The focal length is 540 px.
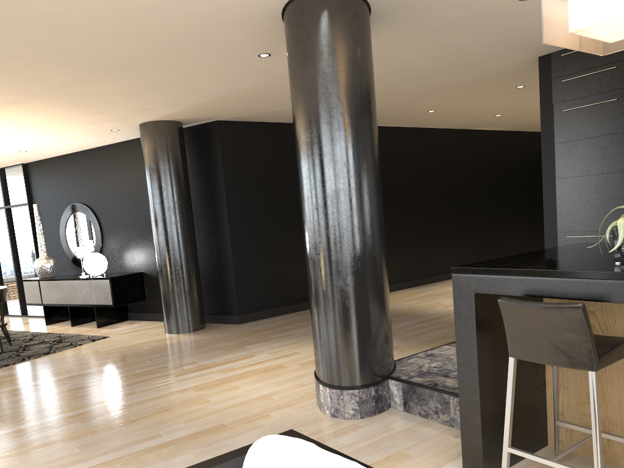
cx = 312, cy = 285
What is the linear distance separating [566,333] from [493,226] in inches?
357

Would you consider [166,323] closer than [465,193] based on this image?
Yes

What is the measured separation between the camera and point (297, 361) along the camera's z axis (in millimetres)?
5196

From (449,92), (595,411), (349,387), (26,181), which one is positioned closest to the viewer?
(595,411)

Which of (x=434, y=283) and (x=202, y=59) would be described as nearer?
(x=202, y=59)

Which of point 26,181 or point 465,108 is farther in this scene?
point 26,181

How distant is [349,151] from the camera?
3.42m

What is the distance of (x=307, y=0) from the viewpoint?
331cm

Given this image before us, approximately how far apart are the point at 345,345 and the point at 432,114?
5.70m

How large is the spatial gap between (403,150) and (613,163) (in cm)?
454

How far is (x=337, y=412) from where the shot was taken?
3.65 m

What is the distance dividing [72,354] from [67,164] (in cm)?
382

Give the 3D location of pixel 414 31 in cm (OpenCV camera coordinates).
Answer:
(80, -199, 423)

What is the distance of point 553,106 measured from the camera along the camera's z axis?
526cm

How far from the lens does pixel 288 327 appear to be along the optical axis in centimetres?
687

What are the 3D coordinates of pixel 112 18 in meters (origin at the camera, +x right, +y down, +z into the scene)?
(-1.28, -1.71, 3.44)

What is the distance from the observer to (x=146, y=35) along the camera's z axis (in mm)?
3791

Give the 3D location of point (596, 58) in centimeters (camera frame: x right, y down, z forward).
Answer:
(257, -205, 486)

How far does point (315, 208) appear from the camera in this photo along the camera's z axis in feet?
11.6

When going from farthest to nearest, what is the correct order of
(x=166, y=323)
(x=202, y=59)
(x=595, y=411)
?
(x=166, y=323) → (x=202, y=59) → (x=595, y=411)

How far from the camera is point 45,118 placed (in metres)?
6.08

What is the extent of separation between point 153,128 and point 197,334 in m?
2.66

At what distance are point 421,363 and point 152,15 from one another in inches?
118
